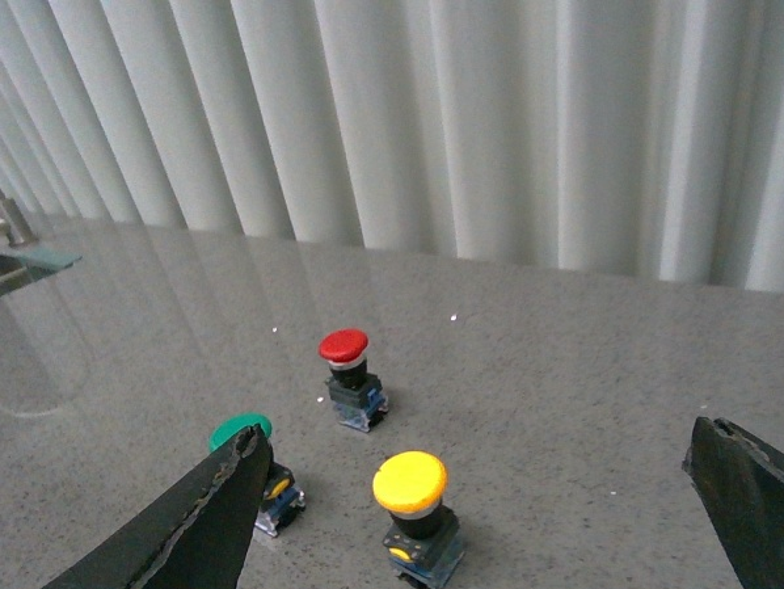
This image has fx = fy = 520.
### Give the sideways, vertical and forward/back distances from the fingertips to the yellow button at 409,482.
left 14 millimeters, down 140 millimeters, forward 119 millimeters

